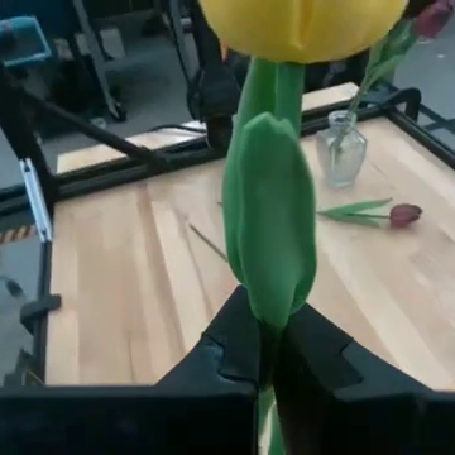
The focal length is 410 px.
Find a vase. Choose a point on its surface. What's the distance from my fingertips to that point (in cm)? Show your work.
Where the fingertips would meet: pixel (269, 299), depth ≈ 10.9 cm
Vase: pixel (341, 139), depth ≈ 67.4 cm
Forward = object depth - fingertip depth = 67.4 - 10.9 = 56.5 cm
Right of the fingertips ≈ 17.5 cm
Down from the fingertips ≈ -16.8 cm
Straight-line distance = √(forward² + right² + down²) = √(56.5² + 17.5² + (-16.8)²) = 61.5 cm
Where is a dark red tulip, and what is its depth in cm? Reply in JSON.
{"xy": [406, 212], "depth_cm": 62.7}
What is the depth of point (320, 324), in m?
0.080
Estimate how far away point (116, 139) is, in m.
0.768
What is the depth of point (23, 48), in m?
2.386
